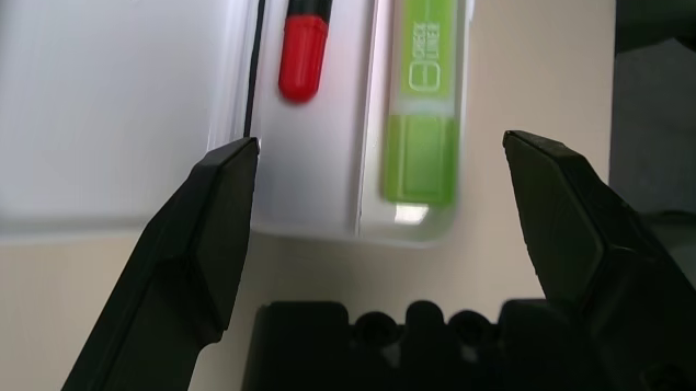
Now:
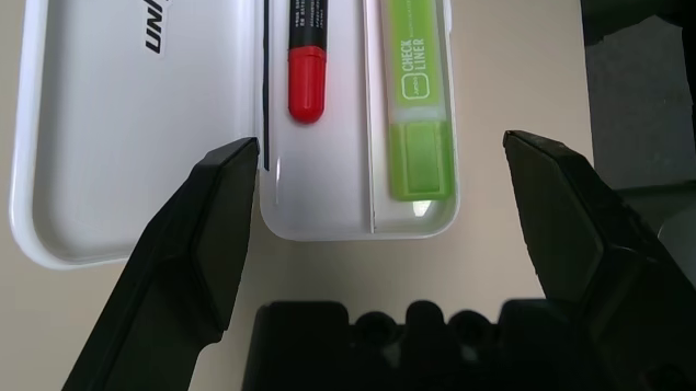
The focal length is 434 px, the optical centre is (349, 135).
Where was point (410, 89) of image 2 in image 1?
[418, 78]
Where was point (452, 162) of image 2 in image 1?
[455, 166]
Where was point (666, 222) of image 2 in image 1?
hidden
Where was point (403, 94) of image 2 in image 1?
[410, 83]
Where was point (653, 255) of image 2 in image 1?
on the gripper
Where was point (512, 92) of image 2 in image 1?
[529, 96]
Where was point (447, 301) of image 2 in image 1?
hidden
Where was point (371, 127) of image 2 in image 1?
[368, 116]
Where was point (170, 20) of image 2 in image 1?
out of view
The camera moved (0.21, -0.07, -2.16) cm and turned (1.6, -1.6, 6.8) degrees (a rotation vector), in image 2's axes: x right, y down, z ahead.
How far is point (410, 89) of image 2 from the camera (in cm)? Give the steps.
Same point in image 1: (418, 78)
Lens distortion: small
Corrected for the turn = (418, 78) rotated by (-1.6, 1.6, -6.8) degrees = (424, 82)
Shift in x = 424 - 410 = 14 px
Pixels from centre = 424 - 349 = 75 px
Depth = (focal length * move right - pixels from centre * move ahead) / shift = (434 * 0.21 - 75 * (-2.16)) / 14 = (91.14 - (-162)) / 14 = 253.14 / 14 = 18.1 cm
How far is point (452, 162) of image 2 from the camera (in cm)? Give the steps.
Same point in image 1: (455, 166)
Lens distortion: small
Corrected for the turn = (455, 166) rotated by (-1.6, 1.6, -6.8) degrees = (472, 165)
Shift in x = 472 - 452 = 20 px
Pixels from centre = 472 - 349 = 123 px
Depth = (focal length * move right - pixels from centre * move ahead) / shift = (434 * 0.21 - 123 * (-2.16)) / 20 = (91.14 - (-265.68)) / 20 = 356.82 / 20 = 17.8 cm
